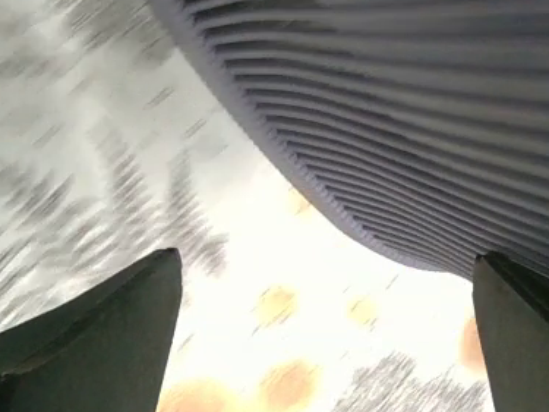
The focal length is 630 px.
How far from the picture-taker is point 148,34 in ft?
0.676

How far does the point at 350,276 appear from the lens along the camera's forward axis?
257 millimetres

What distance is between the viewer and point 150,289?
0.129 metres

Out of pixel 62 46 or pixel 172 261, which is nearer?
pixel 172 261

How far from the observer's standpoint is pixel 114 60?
20.5 centimetres

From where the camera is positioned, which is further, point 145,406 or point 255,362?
point 255,362

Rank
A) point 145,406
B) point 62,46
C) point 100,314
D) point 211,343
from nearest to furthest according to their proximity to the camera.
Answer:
point 100,314 < point 145,406 < point 62,46 < point 211,343

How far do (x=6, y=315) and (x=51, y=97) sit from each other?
0.232 feet

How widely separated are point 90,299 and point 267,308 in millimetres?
138

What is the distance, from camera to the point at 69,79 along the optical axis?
0.662 ft

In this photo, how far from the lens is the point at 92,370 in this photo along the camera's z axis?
0.102 m

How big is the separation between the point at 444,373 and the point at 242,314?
0.355 feet

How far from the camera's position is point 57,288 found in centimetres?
21.5

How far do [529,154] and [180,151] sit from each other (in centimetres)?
14.7

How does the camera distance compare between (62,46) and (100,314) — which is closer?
(100,314)

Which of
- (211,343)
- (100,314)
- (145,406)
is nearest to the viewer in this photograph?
(100,314)

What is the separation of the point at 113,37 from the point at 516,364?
154 millimetres

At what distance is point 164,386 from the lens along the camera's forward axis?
24.1 centimetres

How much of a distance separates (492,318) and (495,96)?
0.061 meters

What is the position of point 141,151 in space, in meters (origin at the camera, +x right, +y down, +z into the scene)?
(-0.044, -0.018, 0.215)

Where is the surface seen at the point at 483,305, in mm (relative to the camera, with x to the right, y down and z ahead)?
(48, 23, 139)

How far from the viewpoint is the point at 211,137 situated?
0.728 ft

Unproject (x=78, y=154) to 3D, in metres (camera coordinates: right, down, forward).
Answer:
(-0.062, -0.017, 0.209)
